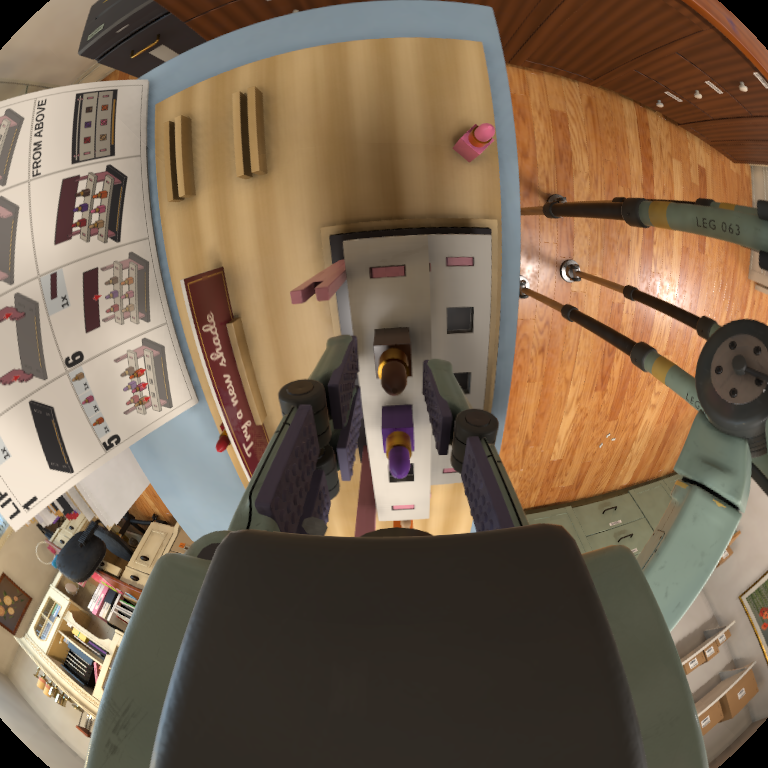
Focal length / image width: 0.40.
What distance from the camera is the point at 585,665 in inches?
0.40

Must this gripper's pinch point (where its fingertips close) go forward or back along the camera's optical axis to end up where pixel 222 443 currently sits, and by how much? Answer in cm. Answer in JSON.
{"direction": "forward", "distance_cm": 15.7}

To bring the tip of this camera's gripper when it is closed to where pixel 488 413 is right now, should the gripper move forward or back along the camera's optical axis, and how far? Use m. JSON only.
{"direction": "back", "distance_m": 0.032}

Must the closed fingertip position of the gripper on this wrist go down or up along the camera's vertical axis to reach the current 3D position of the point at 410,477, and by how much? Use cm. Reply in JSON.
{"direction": "down", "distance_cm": 7.3}

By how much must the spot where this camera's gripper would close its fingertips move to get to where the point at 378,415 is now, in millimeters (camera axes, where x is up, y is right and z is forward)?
(-17, -7, 81)

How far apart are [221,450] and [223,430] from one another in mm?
28

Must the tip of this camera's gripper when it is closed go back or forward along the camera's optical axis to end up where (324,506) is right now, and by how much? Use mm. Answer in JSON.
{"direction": "back", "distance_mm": 38}

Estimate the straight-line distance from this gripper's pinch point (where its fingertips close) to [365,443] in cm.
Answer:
21.8

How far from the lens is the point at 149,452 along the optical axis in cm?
39.8

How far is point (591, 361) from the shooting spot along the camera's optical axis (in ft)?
4.05

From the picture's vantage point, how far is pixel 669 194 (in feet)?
2.63

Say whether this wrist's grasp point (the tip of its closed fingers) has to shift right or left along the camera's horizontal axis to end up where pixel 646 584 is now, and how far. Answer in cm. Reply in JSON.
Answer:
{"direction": "right", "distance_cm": 3.8}

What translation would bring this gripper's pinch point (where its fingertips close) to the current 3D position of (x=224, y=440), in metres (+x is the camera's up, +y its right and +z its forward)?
(-0.055, -0.174, 0.161)

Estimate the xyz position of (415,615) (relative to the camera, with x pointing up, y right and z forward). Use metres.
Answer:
(-0.015, 0.002, 0.016)

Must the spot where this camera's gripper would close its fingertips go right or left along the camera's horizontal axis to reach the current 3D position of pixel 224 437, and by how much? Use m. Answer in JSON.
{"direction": "left", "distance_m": 0.175}

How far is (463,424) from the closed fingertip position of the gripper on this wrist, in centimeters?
4.4

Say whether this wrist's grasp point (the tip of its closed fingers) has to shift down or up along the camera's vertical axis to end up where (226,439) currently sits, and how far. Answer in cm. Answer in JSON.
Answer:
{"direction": "down", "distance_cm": 5.4}

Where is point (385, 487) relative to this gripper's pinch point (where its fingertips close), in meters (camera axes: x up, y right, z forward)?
(-0.082, -0.002, 0.116)
